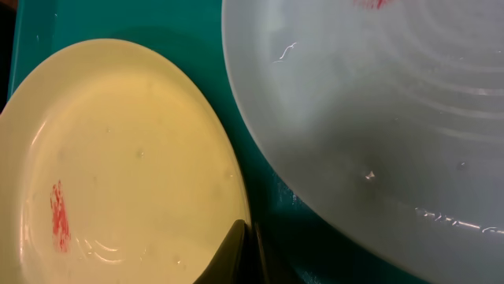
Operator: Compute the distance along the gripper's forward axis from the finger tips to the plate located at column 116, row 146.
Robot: about 0.051 m
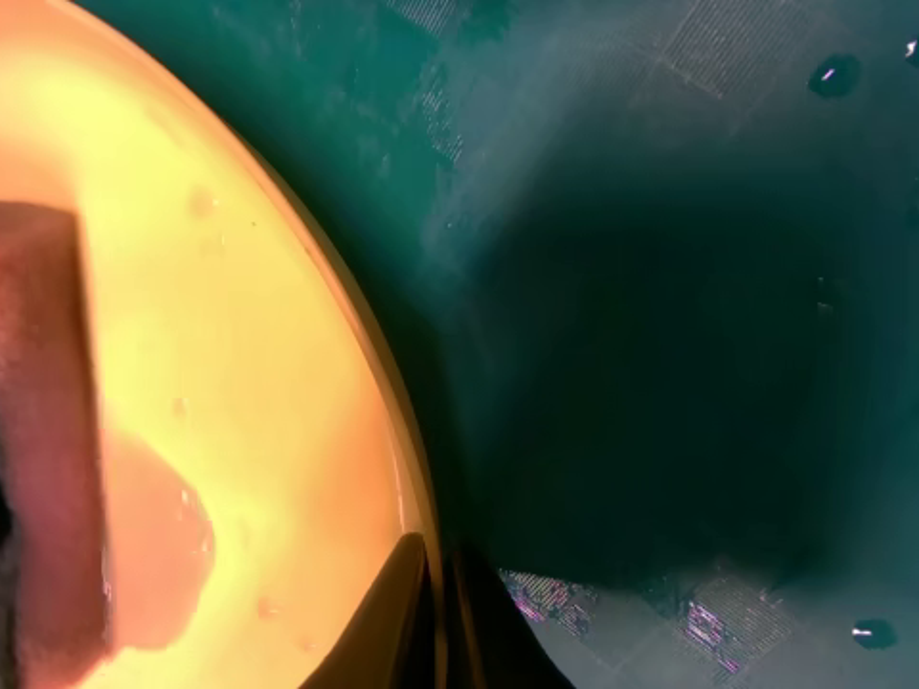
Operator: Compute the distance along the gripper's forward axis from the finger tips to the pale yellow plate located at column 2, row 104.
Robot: about 0.047 m
